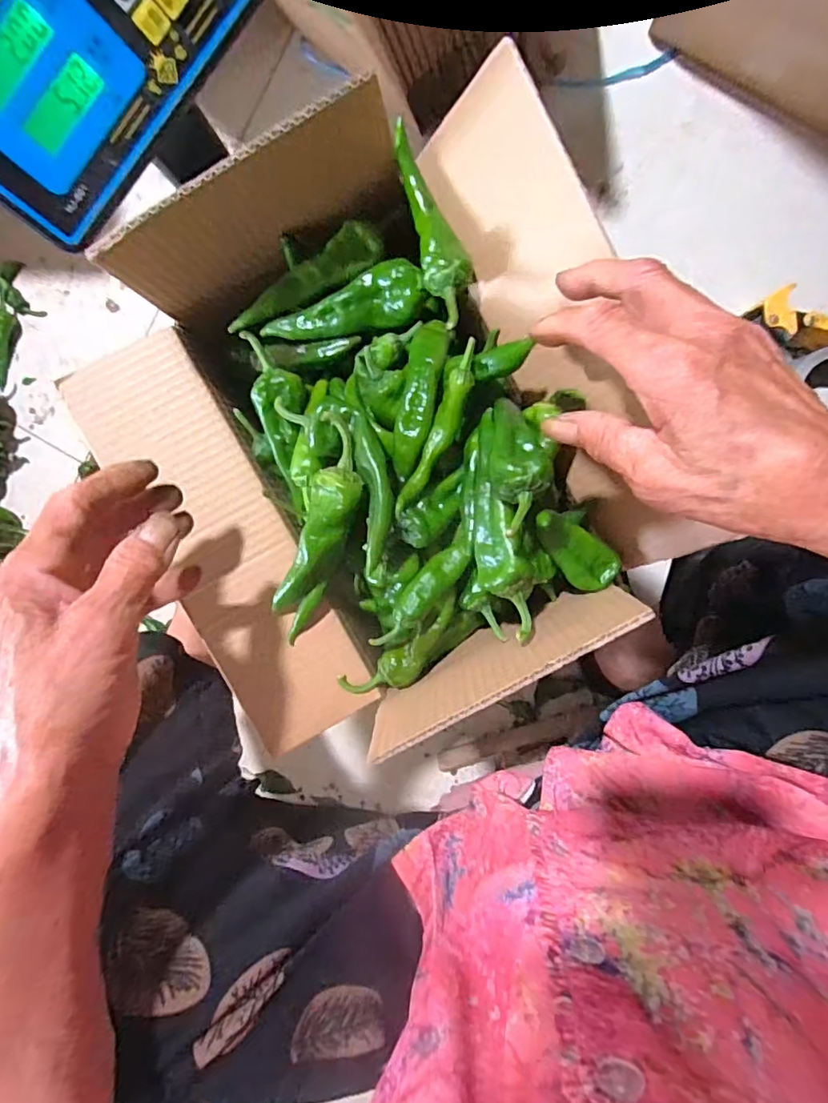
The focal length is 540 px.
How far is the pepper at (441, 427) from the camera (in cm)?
31.8
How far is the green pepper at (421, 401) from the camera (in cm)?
32.9
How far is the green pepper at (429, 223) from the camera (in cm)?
32.0
